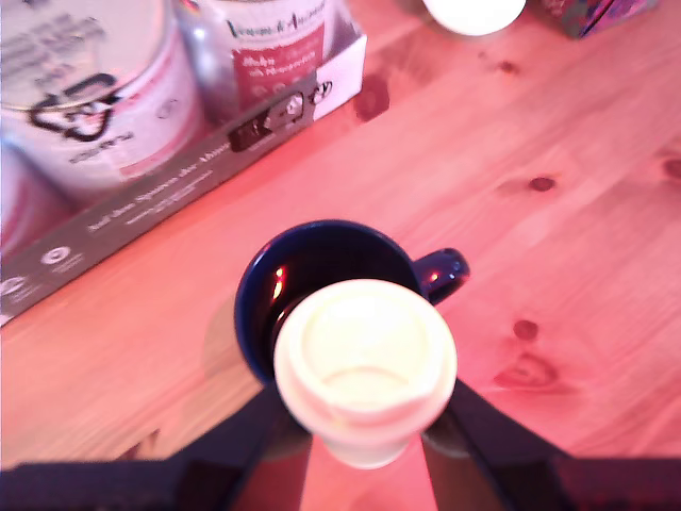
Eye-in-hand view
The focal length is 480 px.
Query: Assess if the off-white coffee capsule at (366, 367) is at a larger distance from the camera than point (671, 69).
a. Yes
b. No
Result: b. No
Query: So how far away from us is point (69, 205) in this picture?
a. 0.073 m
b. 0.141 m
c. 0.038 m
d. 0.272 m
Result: d. 0.272 m
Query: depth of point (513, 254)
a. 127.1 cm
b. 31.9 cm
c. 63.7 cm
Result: b. 31.9 cm
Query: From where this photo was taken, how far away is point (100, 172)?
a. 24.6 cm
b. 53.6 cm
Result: a. 24.6 cm
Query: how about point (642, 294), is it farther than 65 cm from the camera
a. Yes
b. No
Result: b. No
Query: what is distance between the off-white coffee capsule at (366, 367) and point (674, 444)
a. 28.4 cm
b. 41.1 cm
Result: a. 28.4 cm
